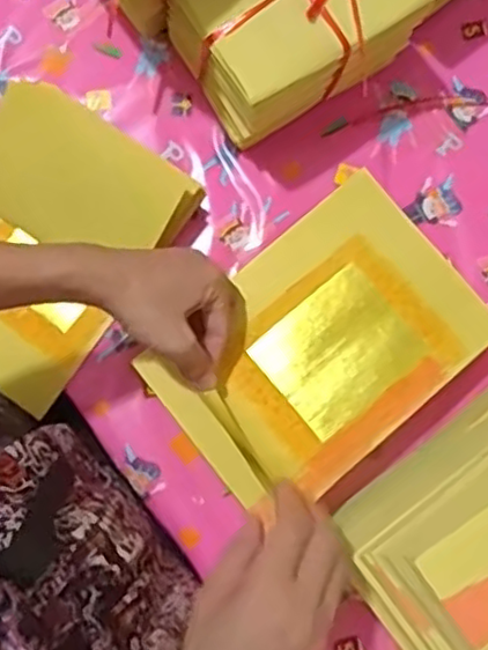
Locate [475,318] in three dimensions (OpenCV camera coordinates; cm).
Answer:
(17.3, -0.6, 55.6)

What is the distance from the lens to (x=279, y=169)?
62.8cm

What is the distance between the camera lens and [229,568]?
0.437 metres

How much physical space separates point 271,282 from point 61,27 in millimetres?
301

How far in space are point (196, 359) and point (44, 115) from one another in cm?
25.4

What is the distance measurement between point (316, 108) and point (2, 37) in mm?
282

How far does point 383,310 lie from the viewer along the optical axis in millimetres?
558

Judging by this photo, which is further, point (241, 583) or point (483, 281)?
point (483, 281)

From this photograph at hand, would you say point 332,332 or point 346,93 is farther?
point 346,93

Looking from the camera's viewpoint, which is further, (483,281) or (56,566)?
(483,281)

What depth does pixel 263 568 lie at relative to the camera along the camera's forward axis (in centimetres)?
41.7

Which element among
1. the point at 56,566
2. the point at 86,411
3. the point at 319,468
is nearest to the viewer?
the point at 56,566

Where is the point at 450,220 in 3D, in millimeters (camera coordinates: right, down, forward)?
(178, -91, 633)

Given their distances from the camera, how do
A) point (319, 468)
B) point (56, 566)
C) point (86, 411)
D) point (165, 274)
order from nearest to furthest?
1. point (56, 566)
2. point (165, 274)
3. point (319, 468)
4. point (86, 411)

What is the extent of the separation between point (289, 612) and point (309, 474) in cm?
14.2

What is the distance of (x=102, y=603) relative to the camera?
43.4cm

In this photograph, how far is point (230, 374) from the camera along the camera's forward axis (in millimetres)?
549

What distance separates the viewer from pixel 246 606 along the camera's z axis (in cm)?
40.8

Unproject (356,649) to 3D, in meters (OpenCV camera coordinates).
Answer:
(0.087, 0.248, 0.600)

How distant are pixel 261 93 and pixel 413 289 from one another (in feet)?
0.609

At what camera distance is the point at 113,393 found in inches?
24.00

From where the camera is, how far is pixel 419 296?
55.8 centimetres

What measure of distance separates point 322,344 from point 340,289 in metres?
0.043
